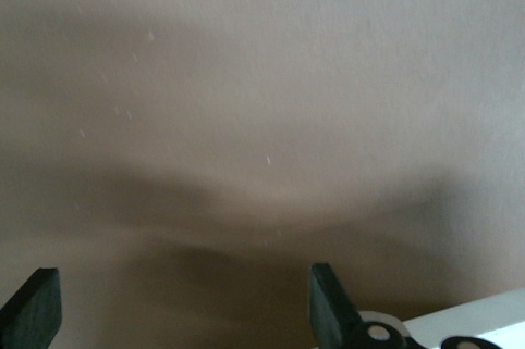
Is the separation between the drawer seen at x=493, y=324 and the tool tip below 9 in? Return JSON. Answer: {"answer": true}
